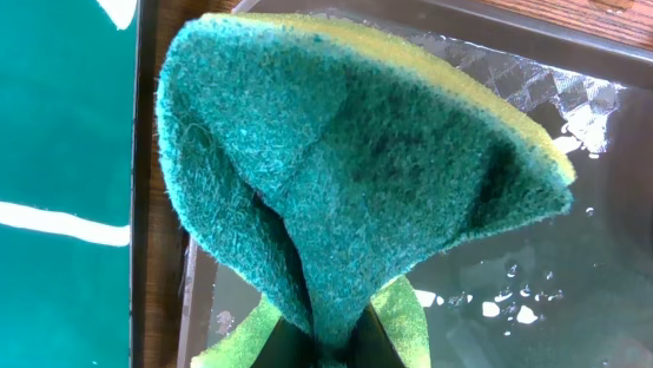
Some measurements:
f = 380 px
camera range to pixel <641, 171> (centimetres) ... 20.2
pixel <190, 188> depth (centimetres) ... 6.5
pixel <617, 77> camera depth (centimetres) ... 17.7
measured depth of pixel <631, 10> (centimetres) ... 16.9
